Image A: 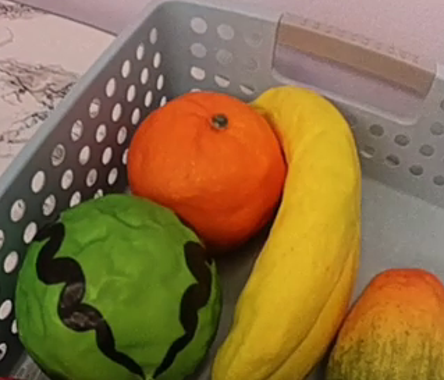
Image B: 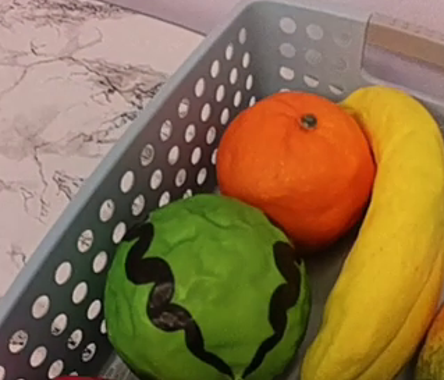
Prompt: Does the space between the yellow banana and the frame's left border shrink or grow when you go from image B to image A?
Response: Shrink.

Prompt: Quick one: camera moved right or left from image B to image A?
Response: Right.

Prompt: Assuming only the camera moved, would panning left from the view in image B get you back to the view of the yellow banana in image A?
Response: No.

